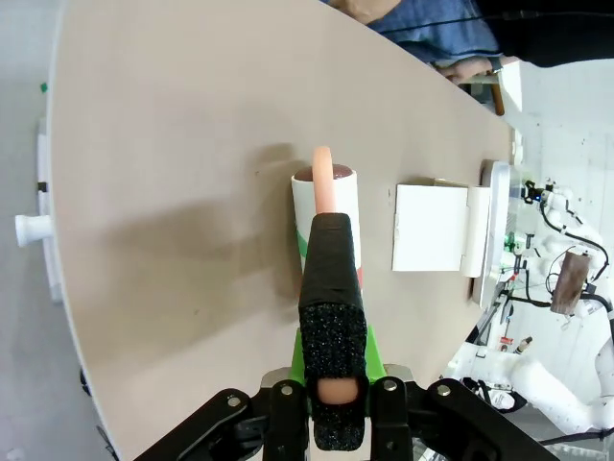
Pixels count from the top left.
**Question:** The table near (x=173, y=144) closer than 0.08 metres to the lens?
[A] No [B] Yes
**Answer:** [A]

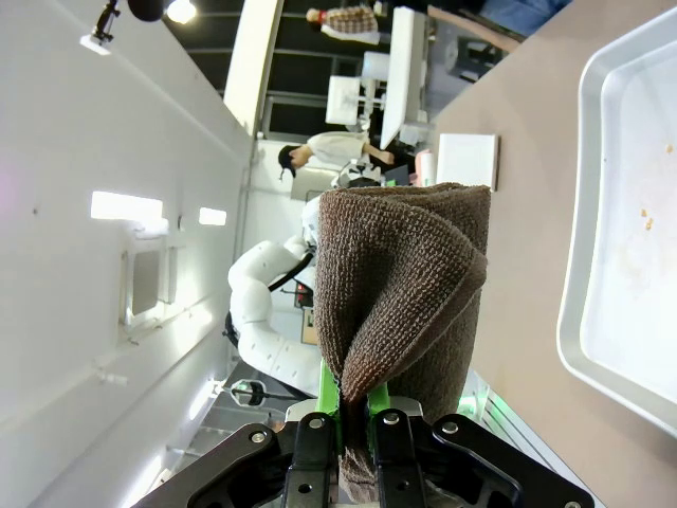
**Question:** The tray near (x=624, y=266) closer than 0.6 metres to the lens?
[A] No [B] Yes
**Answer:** [B]

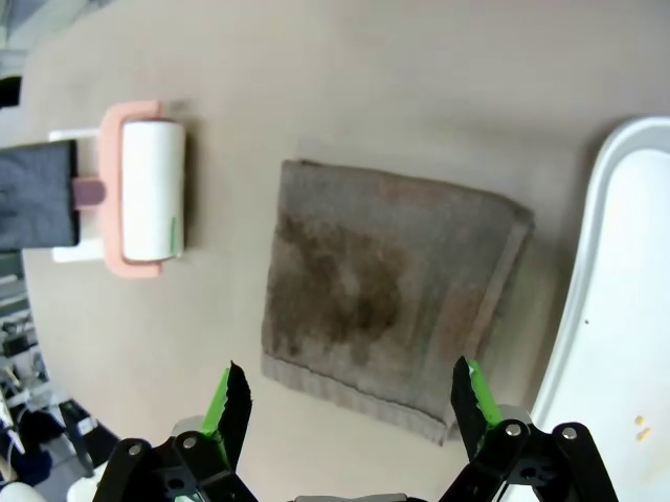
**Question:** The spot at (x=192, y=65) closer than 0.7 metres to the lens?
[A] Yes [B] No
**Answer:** [A]

